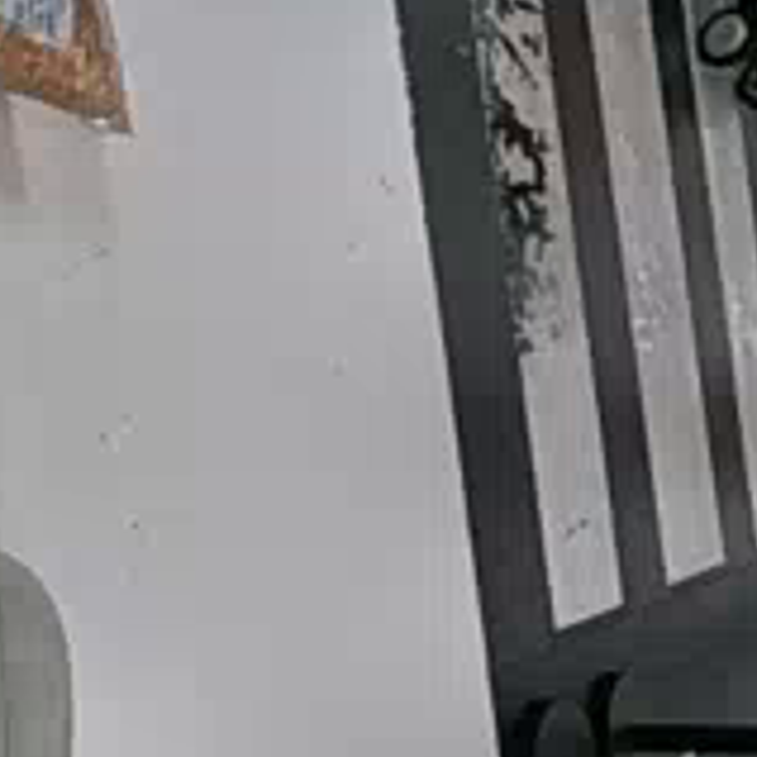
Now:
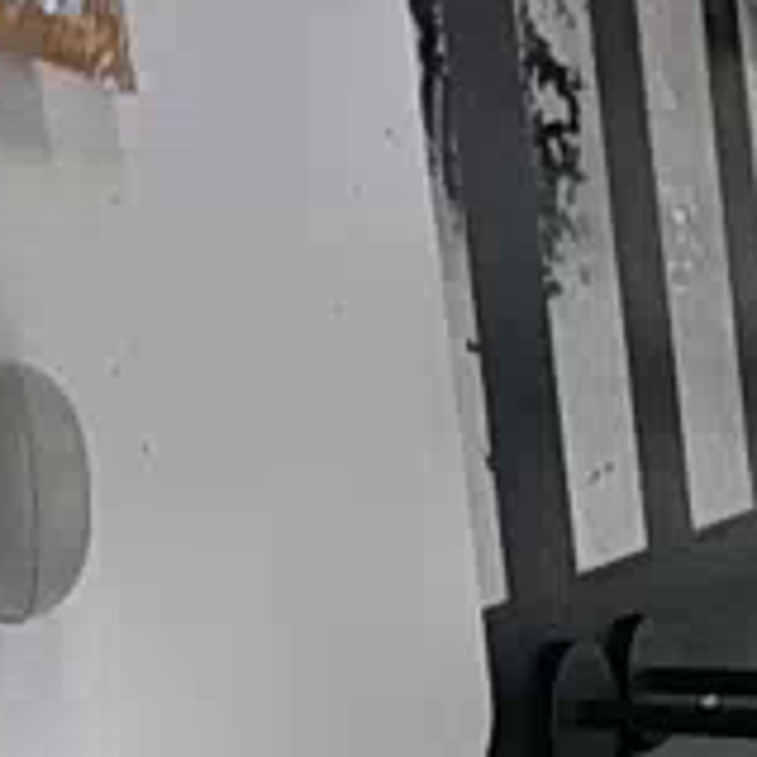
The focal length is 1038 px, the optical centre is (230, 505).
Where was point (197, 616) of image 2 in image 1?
[194, 711]
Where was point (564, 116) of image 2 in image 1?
[530, 177]
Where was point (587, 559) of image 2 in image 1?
[564, 616]
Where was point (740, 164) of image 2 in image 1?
[700, 224]
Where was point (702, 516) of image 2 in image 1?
[674, 572]
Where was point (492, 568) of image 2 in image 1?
[476, 636]
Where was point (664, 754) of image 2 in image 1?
out of view
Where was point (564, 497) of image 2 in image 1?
[540, 554]
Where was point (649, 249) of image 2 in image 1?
[616, 307]
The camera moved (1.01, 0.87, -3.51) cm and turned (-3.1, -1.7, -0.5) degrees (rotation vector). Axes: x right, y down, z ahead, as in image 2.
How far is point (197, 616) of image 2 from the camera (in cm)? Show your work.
Same point in image 1: (194, 711)
Lens distortion: small
Without the rotation = (194, 711) rotated by (3.1, 1.7, 0.5) degrees = (223, 653)
Disparity in y = 653 − 616 = 37 px
Pixels from centre = 653 − 505 = 148 px
Depth = (focal length × move down − pixels from centre × move ahead) ÷ disparity = (1038 × 0.87 − 148 × (-3.51)) ÷ 37 = (903.06 − (-519.48)) ÷ 37 = 1422.54 ÷ 37 = 38.4 cm
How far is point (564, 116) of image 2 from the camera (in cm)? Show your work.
Same point in image 1: (530, 177)
Lens distortion: small
Without the rotation = (530, 177) rotated by (3.1, 1.7, 0.5) degrees = (573, 114)
Disparity in x = 573 − 564 = 9 px, too small to triangulate
Depth ≈ 240.9 cm
